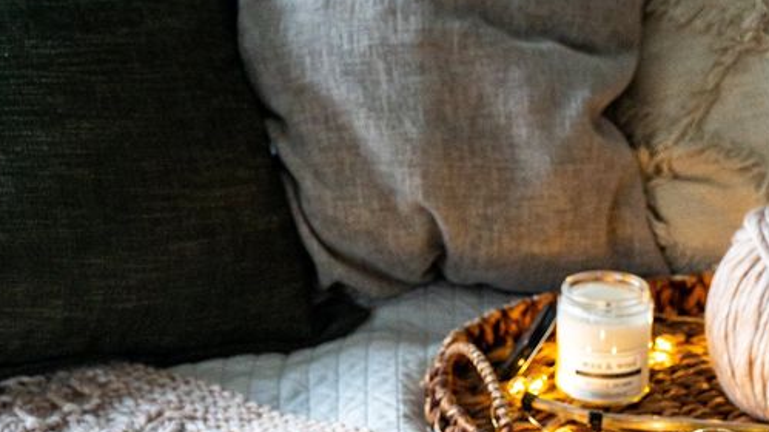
### What distance is there between the tray handle at [484, 377] and the glass candle jar at [604, 337] in metres? Number only.
0.10

### What distance is the point at [264, 201] from the camera at in metres? Number only.
1.83

### Between the point at [404, 131] and the wooden knitting needle at [711, 425], what's the distance in metres? Number only.
0.35

### Along the viewing direction, how far away is the tray handle at [484, 377] in metres? Number only.
1.73

### Tell me the distance between the camera and the glass candle jar at [604, 337]. In metres, please. Number only.
1.69

### Now find how far the point at [253, 97] is from the point at [264, 201]. In metres, please. Number only.
0.09

